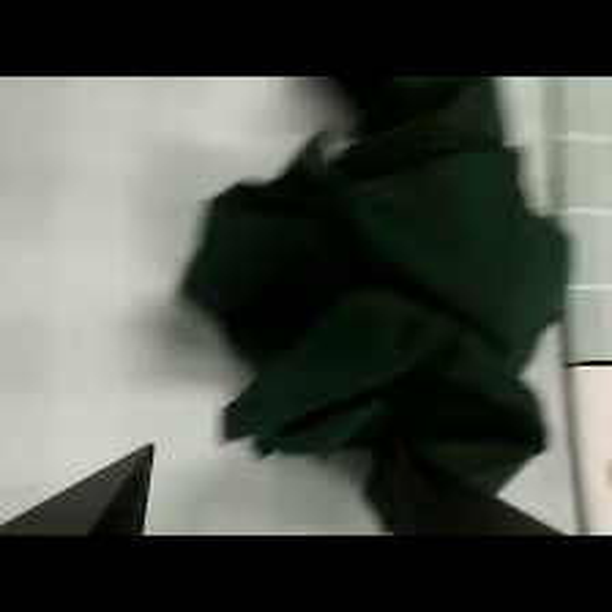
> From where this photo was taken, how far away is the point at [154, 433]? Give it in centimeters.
~34.6 cm
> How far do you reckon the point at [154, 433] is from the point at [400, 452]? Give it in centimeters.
~18.8 cm
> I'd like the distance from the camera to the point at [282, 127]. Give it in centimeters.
~39.0 cm
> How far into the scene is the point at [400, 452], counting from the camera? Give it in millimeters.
~188 mm
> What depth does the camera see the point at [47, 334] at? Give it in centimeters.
~33.9 cm
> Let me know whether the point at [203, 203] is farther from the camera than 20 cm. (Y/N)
Y
